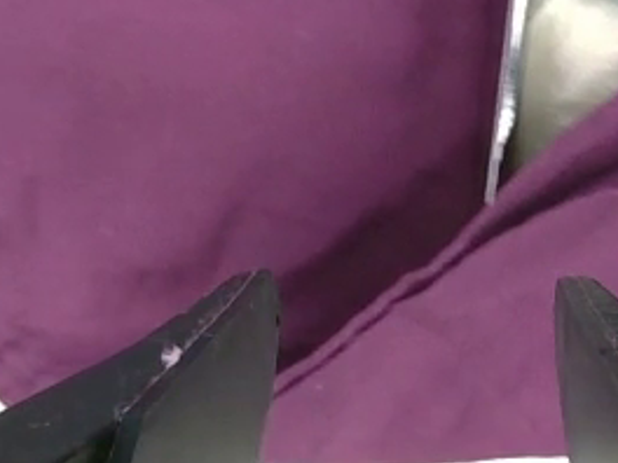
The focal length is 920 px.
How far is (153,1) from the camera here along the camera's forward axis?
0.24 meters

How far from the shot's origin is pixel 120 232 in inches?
10.55

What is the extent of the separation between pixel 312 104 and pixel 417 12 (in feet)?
0.13

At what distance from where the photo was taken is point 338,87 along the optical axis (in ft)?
0.84

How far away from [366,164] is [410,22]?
0.04 meters

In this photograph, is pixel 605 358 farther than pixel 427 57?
No

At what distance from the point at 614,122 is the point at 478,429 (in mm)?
107

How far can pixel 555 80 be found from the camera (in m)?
0.24

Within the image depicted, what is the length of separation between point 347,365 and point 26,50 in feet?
0.39

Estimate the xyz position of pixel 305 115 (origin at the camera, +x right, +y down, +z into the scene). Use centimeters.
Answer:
(0.0, -3.2, 25.8)

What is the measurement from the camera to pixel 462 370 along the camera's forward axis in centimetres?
25.9

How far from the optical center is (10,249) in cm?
26.8

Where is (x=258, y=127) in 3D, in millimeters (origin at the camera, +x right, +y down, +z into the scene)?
(-13, -29, 258)

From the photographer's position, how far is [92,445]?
3.36 inches

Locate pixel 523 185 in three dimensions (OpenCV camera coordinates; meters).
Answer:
(0.051, -0.011, 0.211)

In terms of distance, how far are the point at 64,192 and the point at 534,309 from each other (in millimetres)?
133

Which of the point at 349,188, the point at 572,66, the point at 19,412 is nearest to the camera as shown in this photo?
the point at 19,412

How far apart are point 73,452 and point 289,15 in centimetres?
18.2

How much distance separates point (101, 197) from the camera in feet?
0.86

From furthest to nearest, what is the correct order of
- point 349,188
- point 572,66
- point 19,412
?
point 349,188
point 572,66
point 19,412

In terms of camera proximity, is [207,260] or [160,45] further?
[207,260]

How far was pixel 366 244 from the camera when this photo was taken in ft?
0.90

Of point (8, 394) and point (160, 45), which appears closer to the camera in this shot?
point (160, 45)
